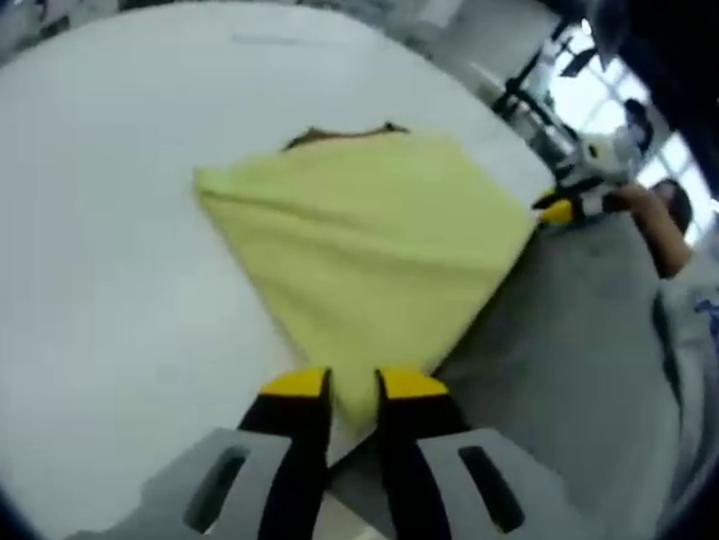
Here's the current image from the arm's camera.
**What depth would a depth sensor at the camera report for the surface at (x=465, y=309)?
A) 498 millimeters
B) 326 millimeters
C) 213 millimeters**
C

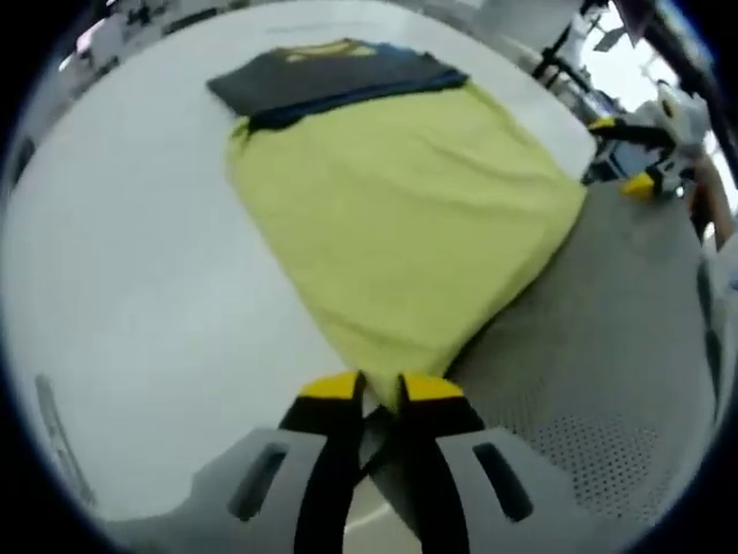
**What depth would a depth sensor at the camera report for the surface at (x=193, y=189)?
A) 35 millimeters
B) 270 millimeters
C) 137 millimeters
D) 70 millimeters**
C

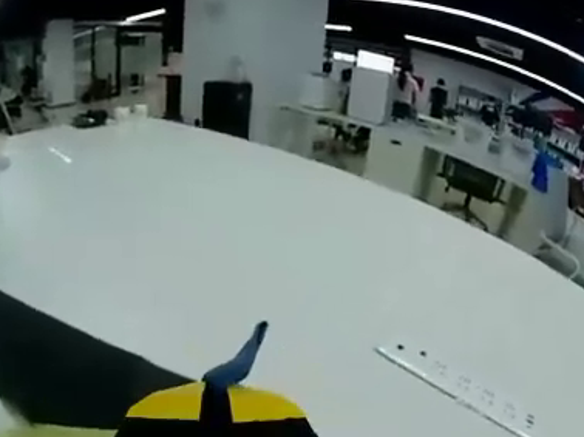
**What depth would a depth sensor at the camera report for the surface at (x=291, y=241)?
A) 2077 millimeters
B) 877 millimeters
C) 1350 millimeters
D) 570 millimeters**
D

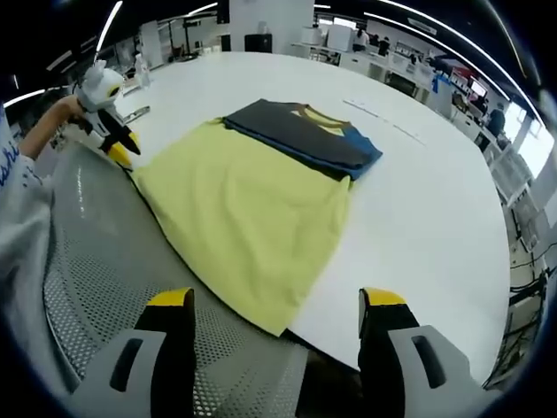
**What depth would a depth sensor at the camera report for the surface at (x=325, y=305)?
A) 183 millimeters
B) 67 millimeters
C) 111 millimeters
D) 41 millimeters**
A

